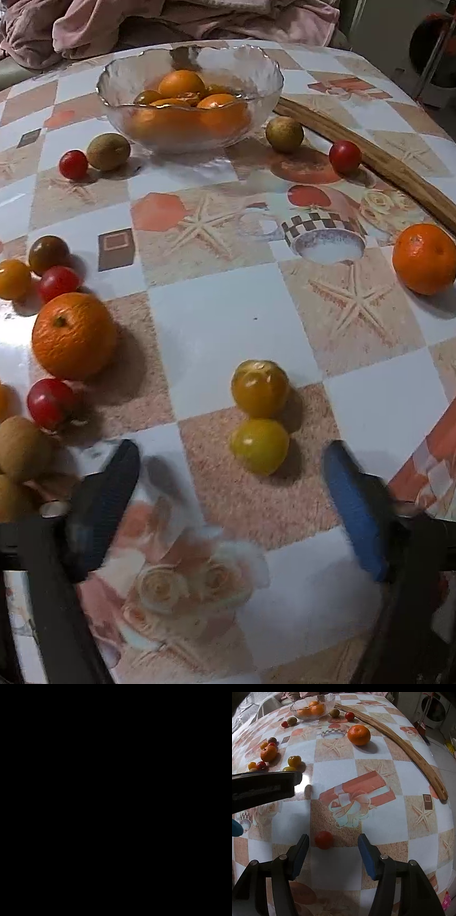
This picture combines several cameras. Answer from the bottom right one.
Could you tell me the width of the red tomato near 324,840 (cm)? 2.2 cm or so.
